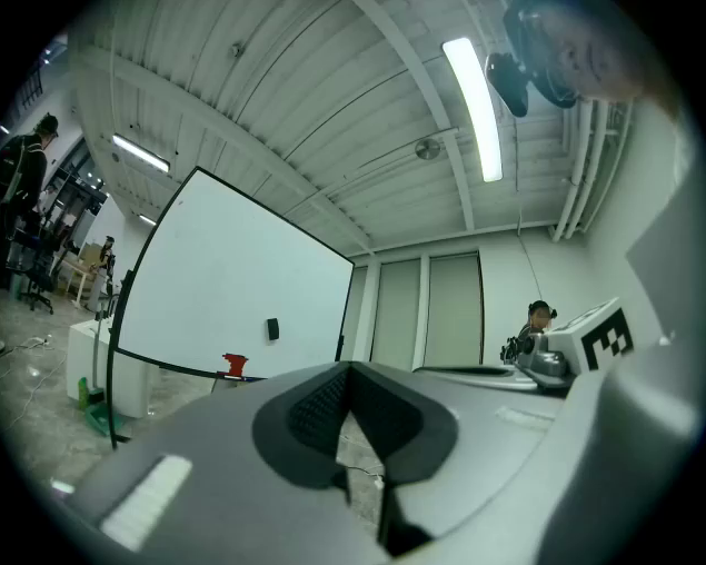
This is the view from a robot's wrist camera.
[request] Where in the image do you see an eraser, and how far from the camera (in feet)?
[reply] (272,329), 2.3 feet
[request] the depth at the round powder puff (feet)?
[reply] Not in this picture
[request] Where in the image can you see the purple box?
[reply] No purple box visible
